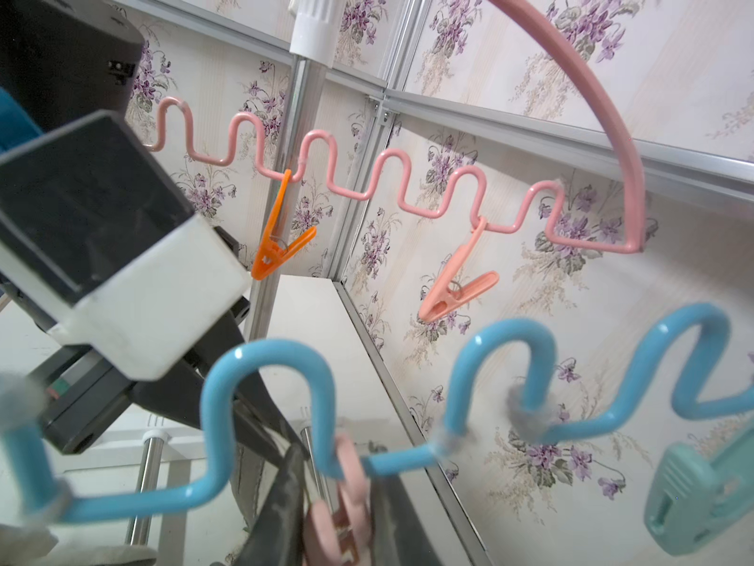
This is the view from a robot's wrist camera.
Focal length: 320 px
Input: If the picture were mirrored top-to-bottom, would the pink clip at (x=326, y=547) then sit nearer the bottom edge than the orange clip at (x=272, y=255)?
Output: No.
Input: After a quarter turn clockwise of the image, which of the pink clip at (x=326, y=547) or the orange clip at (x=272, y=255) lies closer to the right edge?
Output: The orange clip.
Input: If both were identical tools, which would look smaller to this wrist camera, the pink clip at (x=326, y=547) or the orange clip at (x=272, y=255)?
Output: The orange clip.
